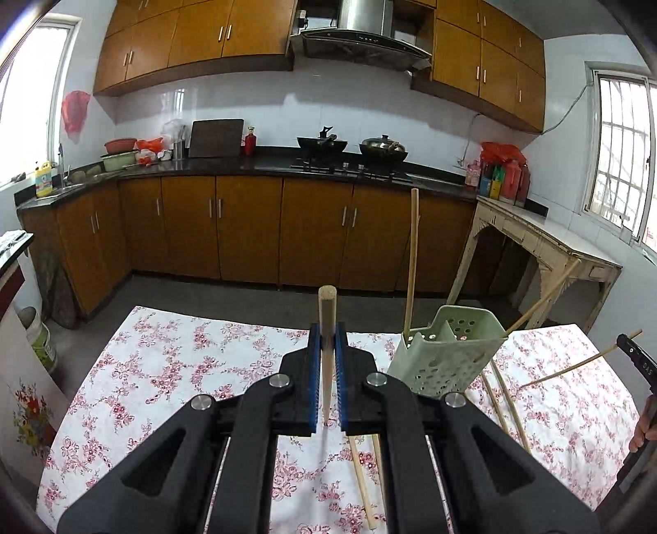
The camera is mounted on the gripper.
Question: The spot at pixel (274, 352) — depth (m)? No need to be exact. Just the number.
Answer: 0.4

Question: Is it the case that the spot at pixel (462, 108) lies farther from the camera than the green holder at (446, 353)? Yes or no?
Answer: Yes.

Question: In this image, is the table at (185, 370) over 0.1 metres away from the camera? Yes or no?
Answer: Yes.

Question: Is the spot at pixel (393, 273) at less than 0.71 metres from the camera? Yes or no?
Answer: No.

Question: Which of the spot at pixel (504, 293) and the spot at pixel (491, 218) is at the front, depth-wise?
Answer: spot at pixel (491, 218)

